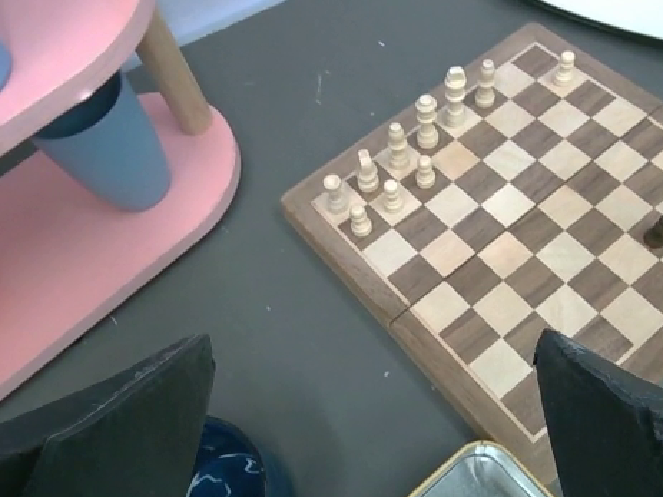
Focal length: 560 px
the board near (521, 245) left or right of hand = right
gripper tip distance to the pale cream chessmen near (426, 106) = 30.9cm
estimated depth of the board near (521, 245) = 40.6cm
